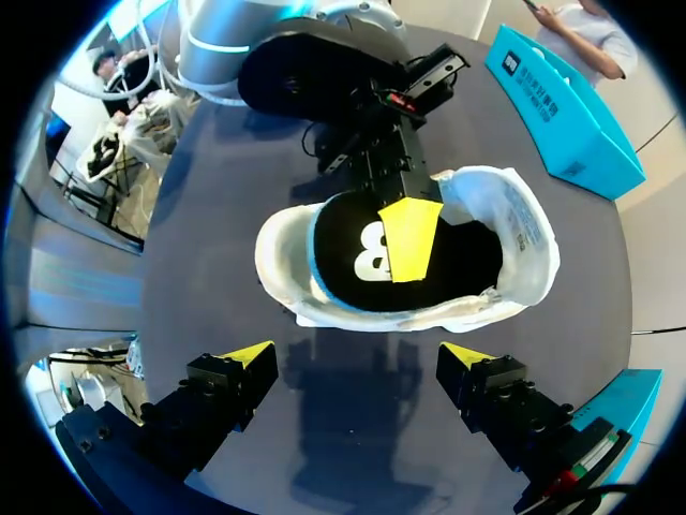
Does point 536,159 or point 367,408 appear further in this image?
point 536,159

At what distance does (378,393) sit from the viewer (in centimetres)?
19.7

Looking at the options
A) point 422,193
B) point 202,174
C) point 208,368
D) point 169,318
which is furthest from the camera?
point 202,174

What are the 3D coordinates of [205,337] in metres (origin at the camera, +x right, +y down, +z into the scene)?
(-0.174, 0.084, 0.204)

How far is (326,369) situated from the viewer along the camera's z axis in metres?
0.201

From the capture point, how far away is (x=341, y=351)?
0.673 feet

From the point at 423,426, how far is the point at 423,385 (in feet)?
0.169

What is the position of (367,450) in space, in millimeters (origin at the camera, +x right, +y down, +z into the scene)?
(10, 201, 182)

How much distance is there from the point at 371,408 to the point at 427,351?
8.1 centimetres

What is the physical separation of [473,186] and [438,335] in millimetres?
156

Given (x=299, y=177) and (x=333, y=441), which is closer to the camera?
(x=333, y=441)

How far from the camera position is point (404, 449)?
18.2 cm

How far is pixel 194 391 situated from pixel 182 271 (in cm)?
23.7

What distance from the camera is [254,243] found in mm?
226

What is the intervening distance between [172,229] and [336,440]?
334mm

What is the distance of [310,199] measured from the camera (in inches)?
9.30

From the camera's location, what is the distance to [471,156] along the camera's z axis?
25.2cm

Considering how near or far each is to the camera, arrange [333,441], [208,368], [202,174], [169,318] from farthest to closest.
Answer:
[202,174] → [169,318] → [333,441] → [208,368]

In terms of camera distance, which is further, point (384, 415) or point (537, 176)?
point (537, 176)

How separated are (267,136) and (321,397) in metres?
0.326

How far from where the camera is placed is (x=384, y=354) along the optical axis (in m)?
0.205

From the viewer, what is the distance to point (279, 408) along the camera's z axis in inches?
7.52

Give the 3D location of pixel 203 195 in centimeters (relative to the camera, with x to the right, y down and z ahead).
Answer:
(-20.6, -9.1, 23.9)
